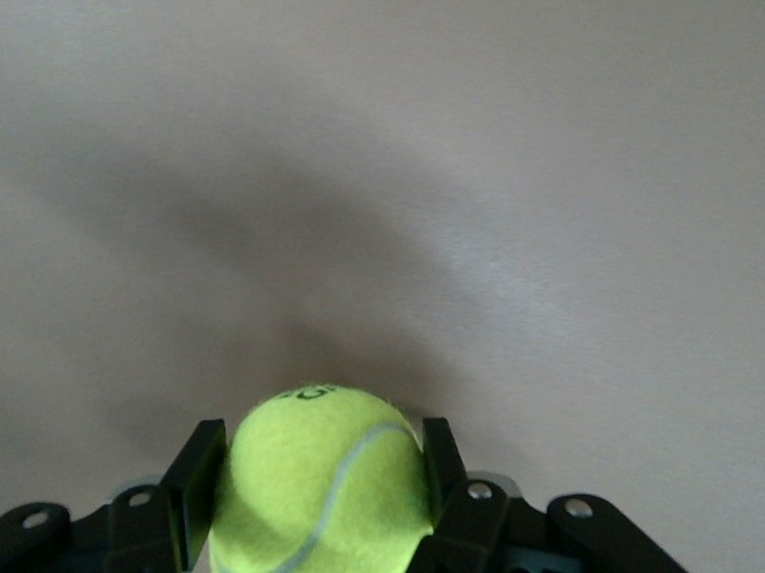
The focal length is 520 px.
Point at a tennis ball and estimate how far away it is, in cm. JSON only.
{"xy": [323, 488], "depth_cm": 11.8}
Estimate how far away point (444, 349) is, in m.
0.17
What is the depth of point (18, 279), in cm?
17.3
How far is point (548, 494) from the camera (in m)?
0.18
